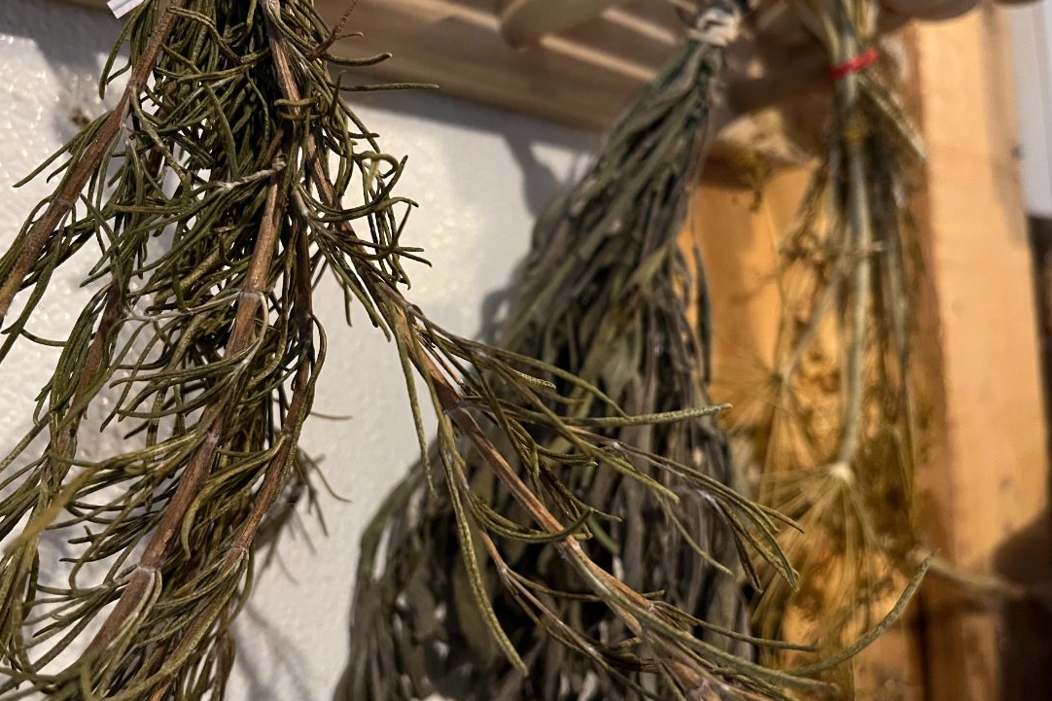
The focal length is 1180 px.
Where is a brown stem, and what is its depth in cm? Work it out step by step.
Position in the image: (207, 418)
Endpoints: (88, 652), (284, 166)
Span in the image = √((284 − 88)² + (652 − 166)²) = 524 px
Actual span ≈ 10.7 cm
Distance = focal length × actual span ÷ span in the image = 1180 × 10.7 ÷ 524 = 24.1 cm
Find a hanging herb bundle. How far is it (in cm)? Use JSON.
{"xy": [841, 335], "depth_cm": 46.5}
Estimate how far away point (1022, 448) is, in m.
0.56
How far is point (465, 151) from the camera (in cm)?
39.6
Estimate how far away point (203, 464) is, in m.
0.24
